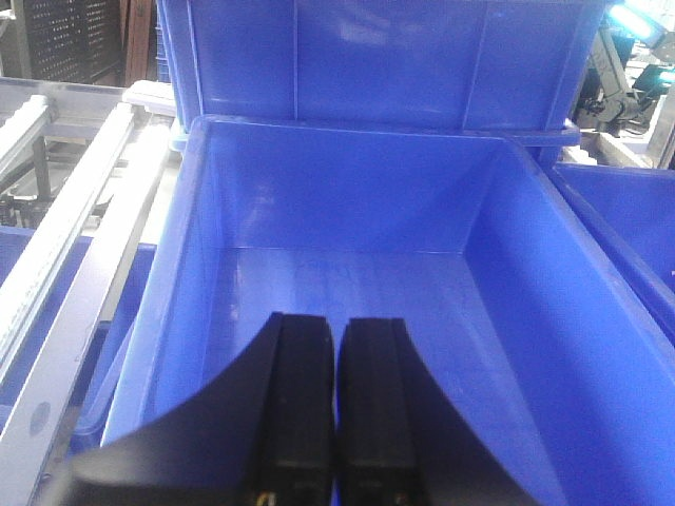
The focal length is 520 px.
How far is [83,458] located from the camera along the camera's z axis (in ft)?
0.209

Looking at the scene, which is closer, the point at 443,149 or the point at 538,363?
the point at 538,363

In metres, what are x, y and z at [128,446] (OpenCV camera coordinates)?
(-0.025, 0.028, 0.068)

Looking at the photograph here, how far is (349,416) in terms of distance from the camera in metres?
0.081

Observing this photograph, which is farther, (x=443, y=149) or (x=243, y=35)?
(x=443, y=149)

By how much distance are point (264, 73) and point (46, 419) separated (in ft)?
1.212

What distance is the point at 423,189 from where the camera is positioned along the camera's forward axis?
60.0cm

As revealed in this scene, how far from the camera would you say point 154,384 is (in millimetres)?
293

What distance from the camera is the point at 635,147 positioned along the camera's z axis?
41.68 inches

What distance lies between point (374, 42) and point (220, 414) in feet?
1.655

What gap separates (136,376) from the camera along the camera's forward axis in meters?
0.288

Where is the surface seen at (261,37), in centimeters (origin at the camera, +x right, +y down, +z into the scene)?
(-6.2, -19.0, 51.5)

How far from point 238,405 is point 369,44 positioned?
50.1cm

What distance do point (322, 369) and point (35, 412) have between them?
16.60 inches

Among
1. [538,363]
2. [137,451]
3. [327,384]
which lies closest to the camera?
[137,451]

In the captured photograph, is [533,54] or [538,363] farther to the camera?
[533,54]

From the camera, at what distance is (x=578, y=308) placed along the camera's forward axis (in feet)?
1.404

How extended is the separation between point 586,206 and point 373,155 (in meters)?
0.221

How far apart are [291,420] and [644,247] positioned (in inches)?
28.93

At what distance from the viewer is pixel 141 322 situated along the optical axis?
1.044ft

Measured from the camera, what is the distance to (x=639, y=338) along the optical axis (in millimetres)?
359

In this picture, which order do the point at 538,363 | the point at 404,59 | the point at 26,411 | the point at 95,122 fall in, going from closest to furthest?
1. the point at 26,411
2. the point at 538,363
3. the point at 404,59
4. the point at 95,122

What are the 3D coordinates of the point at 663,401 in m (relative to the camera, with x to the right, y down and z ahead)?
(0.217, 0.109, 0.335)
